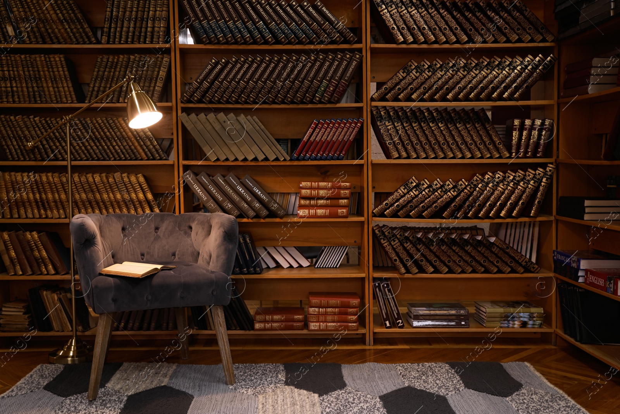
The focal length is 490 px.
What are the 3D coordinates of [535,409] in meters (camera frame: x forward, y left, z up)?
(1.99, -0.91, -0.82)

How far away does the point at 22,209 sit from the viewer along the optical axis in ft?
9.07

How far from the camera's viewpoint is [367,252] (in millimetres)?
2834

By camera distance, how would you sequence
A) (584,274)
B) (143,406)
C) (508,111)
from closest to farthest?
(143,406) < (584,274) < (508,111)

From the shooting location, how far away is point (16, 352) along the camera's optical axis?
2744 millimetres

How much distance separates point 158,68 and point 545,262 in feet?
8.16

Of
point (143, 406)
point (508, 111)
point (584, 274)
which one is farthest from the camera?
point (508, 111)

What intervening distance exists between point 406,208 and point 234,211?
3.18 feet

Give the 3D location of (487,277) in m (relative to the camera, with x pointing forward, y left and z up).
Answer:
(2.85, -1.03, -0.41)

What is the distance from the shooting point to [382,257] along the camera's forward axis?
298 cm

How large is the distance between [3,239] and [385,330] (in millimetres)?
2213

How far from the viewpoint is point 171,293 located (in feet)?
6.98

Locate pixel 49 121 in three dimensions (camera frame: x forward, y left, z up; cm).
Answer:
(275, 146, 48)

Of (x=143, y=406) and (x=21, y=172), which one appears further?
(x=21, y=172)

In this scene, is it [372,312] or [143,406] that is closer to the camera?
[143,406]

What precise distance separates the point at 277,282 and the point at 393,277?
2.34 ft

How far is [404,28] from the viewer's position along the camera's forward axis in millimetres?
2715

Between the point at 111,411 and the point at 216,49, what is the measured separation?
1.94 m

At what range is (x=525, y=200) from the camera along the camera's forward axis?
2734mm

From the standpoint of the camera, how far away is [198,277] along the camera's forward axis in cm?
216

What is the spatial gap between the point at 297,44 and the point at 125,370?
6.43ft

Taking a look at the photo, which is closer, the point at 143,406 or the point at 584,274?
the point at 143,406

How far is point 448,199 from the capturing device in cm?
276
